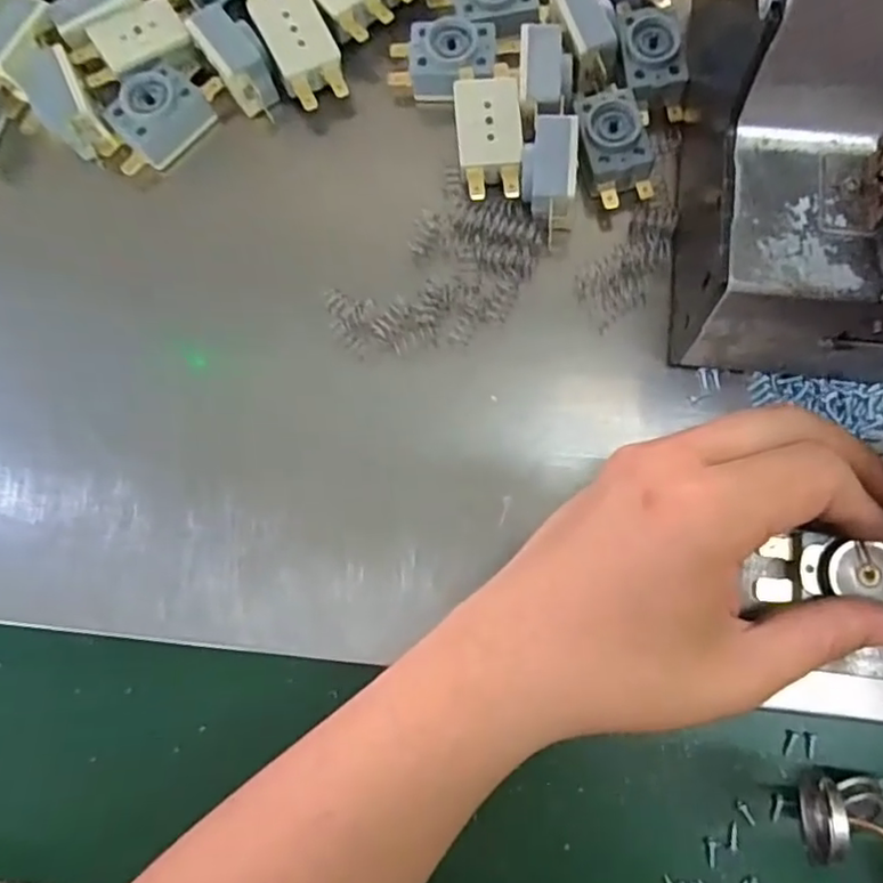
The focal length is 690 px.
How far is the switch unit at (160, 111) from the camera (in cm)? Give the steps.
Edge pixels: (124, 77), (192, 145)
True span: about 4.2 cm
Span in the image = sqrt((192 - 124)^2 + (145 - 77)^2) = 96 px
Distance from the camera = focal length * true span / span in the image = 690 * 4.2 / 96 = 30.2 cm
